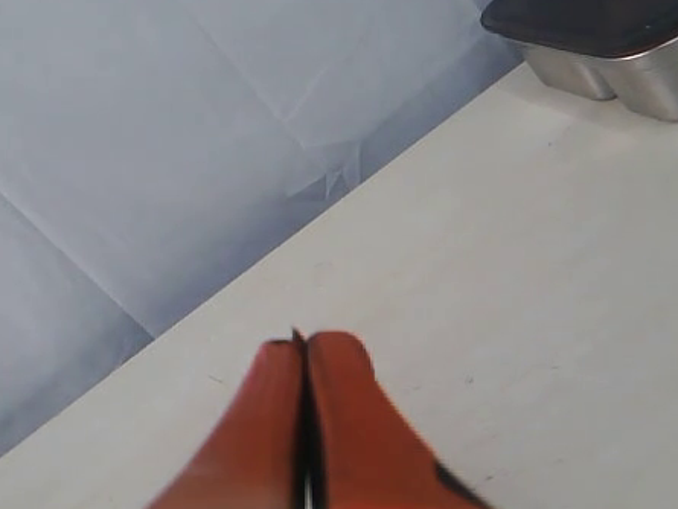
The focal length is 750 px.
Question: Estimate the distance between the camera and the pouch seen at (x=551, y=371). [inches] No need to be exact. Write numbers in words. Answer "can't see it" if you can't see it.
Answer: can't see it

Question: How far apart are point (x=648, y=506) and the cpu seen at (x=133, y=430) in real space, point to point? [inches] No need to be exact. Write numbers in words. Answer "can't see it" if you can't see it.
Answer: can't see it

